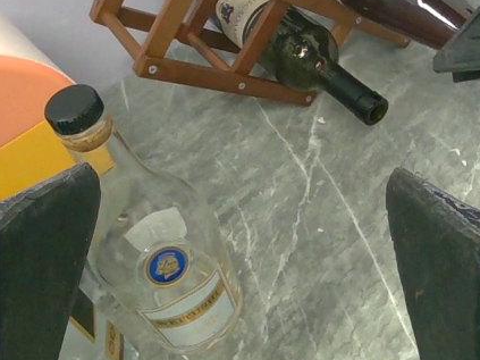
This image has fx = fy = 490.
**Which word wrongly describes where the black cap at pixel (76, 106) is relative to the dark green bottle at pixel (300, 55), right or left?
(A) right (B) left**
A

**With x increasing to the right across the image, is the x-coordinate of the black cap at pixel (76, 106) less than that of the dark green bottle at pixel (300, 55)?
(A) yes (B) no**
A

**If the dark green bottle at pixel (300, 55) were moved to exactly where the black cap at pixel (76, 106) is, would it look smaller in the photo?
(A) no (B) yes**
A

